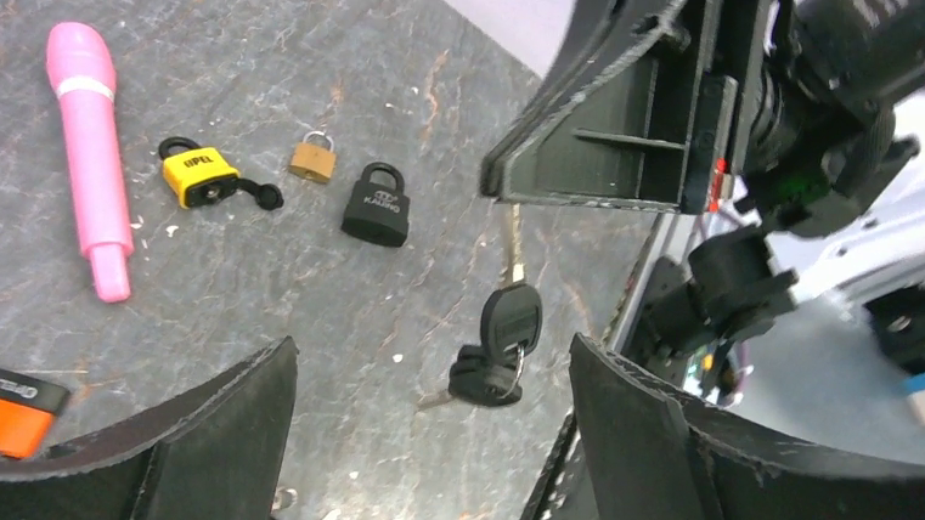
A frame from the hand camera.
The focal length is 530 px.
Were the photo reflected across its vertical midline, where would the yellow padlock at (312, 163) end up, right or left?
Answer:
Right
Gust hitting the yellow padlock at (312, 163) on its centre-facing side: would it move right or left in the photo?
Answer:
Left
